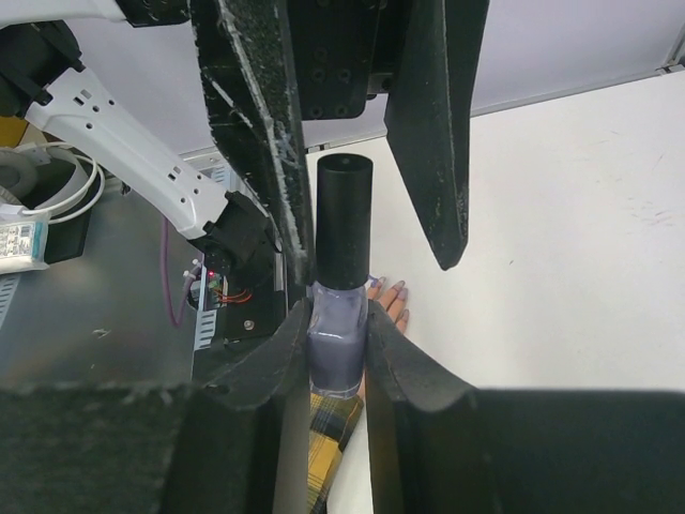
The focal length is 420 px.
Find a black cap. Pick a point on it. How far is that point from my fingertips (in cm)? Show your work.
Where the fingertips would meet: at (339, 311), depth ~ 14.9 cm
Black cap: at (346, 174), depth ~ 10.7 cm
Forward = object depth - fingertip depth = 10.7 - 14.9 = -4.2 cm
Right of the fingertips ~ 0.2 cm
Down from the fingertips ~ -4.0 cm
Straight-line distance = sqrt(forward**2 + right**2 + down**2) = sqrt((-4.2)**2 + 0.2**2 + (-4.0)**2) = 5.8 cm
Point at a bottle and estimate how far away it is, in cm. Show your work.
Position in the image: (336, 339)
Opposite edges: (334, 396), (345, 154)
Span in pixels = sqrt((345 - 334)**2 + (396 - 154)**2) = 242 px
Physical span ~ 7.0 cm
Distance = focal length * physical span / span in pixels = 420 * 7.0 / 242 = 12.1 cm
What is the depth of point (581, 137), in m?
0.643
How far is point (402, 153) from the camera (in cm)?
15.0
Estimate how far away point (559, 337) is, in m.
0.485
